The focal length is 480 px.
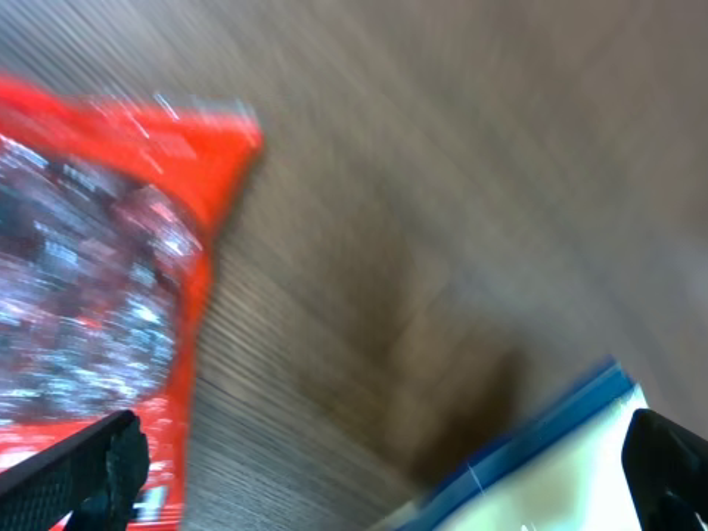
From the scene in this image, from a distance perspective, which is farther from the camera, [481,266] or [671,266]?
[671,266]

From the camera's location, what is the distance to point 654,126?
0.22 meters

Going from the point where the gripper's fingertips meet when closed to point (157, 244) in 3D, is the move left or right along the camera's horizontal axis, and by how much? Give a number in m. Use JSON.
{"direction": "left", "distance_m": 0.061}

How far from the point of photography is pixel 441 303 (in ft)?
0.69

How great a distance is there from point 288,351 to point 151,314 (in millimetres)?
62

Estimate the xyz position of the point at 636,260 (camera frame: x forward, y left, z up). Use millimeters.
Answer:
(245, -151, 3)

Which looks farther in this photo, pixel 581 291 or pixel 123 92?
pixel 581 291

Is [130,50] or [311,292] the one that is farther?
[311,292]

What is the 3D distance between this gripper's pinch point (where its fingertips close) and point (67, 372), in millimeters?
96

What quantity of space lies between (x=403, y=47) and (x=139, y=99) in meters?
0.09

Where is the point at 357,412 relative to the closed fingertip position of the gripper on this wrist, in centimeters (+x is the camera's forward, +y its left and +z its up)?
(11.8, 0.4, -3.1)

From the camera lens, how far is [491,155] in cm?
20.0

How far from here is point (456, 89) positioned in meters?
0.19

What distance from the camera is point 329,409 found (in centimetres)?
20.8

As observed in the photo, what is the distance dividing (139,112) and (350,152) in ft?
0.24

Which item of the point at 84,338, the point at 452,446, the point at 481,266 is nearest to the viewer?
the point at 84,338

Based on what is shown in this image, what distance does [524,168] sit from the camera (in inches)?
8.13

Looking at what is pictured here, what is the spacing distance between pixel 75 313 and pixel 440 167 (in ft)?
0.45

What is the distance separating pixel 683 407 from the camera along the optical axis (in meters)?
0.30

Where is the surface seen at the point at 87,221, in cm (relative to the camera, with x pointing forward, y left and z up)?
(13.0, 6.9, 1.1)

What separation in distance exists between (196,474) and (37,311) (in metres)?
0.10

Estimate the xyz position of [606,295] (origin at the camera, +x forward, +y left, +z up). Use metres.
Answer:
(0.246, -0.135, -0.016)

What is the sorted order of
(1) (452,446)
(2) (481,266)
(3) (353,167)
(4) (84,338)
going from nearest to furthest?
(4) (84,338)
(3) (353,167)
(2) (481,266)
(1) (452,446)

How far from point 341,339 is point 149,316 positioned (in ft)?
0.26

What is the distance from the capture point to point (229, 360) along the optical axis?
0.612 ft

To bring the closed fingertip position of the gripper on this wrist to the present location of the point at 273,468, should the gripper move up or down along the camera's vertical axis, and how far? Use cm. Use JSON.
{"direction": "down", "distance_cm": 5.3}

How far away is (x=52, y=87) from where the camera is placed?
14.6 centimetres
